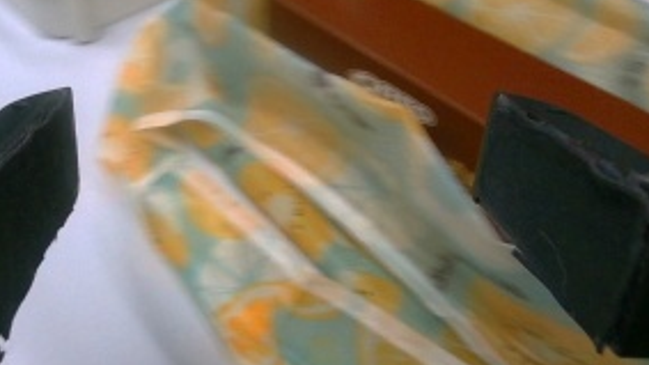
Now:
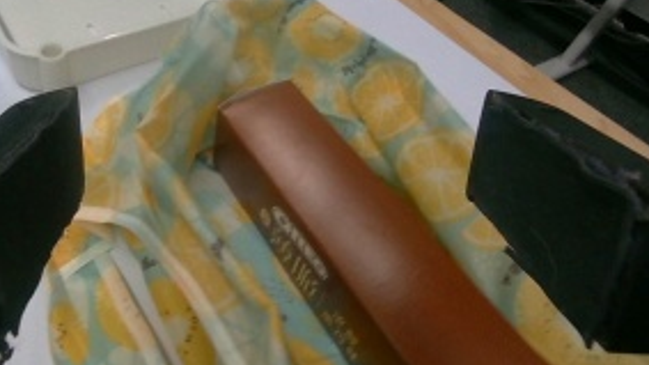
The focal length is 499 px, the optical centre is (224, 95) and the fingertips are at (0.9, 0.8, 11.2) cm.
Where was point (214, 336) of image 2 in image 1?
[326, 204]
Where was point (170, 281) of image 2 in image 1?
[260, 163]
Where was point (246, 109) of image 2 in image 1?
out of view
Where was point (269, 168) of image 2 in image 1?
[341, 34]
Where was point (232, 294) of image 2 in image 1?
[336, 157]
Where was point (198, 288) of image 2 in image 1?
[292, 163]
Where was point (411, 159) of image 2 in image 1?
[485, 7]
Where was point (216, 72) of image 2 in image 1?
out of view
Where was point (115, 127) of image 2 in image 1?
[161, 40]
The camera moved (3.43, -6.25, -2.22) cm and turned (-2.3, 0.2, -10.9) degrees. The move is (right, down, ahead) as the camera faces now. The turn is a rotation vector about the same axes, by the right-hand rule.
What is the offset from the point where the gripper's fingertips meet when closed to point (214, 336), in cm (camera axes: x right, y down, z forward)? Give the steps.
In image 1: (326, 204)
Lens distortion: small
Without the rotation = (326, 204) rotated by (2.3, -0.2, 10.9) degrees = (303, 200)
Shift in y = 200 − 336 = -136 px
Pixels from centre = 200 − 95 = 105 px
Depth = (focal length × move down − pixels from centre × move ahead) / shift = (499 × (-6.25) − 105 × (-2.22)) / (-136) = (-3118.75 − (-233.1)) / (-136) = -2885.65 / (-136) = 21.2 cm
Right of the camera = (x − centre x) × depth / focal length = (214 − 224) × 21.2 / 499 = -0.4 cm
Down from the camera = (y − centre y) × depth / focal length = (336 − 95) × 21.2 / 499 = 10.2 cm
Offset = (right, down, depth) − fingertips = (-0.4, 10.2, 21.2) − (0.9, 0.8, 11.2) = (-1.3, 9.4, 10.0) cm
Between the fingers? no
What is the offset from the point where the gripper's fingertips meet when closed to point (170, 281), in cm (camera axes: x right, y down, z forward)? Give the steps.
In image 1: (260, 163)
Lens distortion: small
Without the rotation = (260, 163) rotated by (2.3, -0.2, 10.9) degrees = (247, 148)
Shift in y = 148 − 281 = -133 px
Pixels from centre = 148 − 95 = 53 px
Depth = (focal length × move down − pixels from centre × move ahead) / shift = (499 × (-6.25) − 53 × (-2.22)) / (-133) = (-3118.75 − (-117.66)) / (-133) = -3001.09 / (-133) = 22.6 cm
Right of the camera = (x − centre x) × depth / focal length = (170 − 224) × 22.6 / 499 = -2.4 cm
Down from the camera = (y − centre y) × depth / focal length = (281 − 95) × 22.6 / 499 = 8.4 cm
Offset = (right, down, depth) − fingertips = (-2.4, 8.4, 22.6) − (0.9, 0.8, 11.2) = (-3.3, 7.6, 11.4) cm
Between the fingers? no
